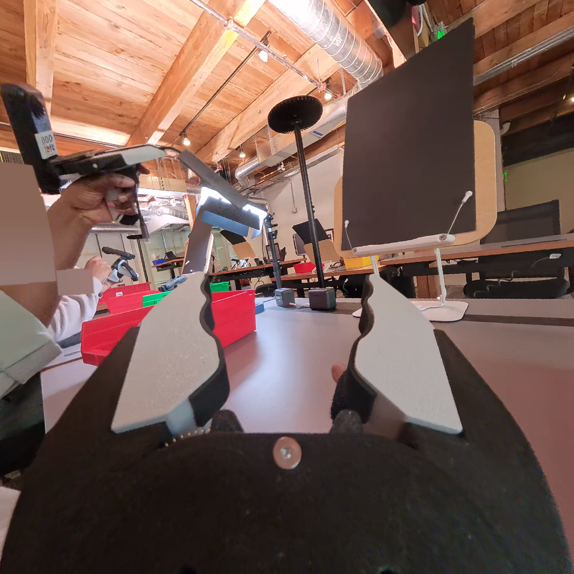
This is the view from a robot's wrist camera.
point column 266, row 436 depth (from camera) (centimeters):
5.3
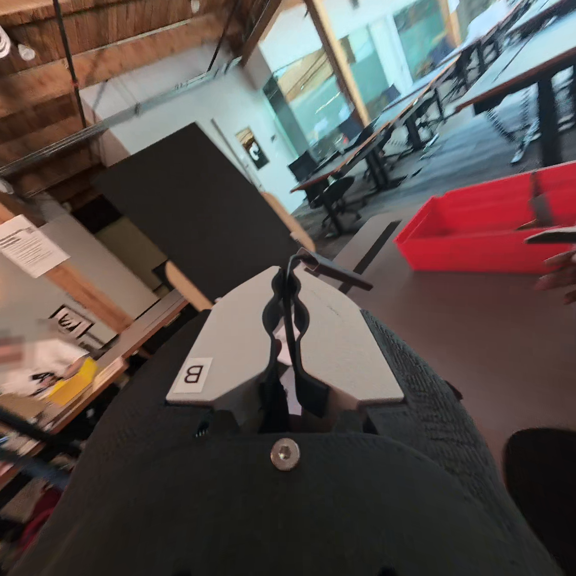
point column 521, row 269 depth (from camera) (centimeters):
44.3
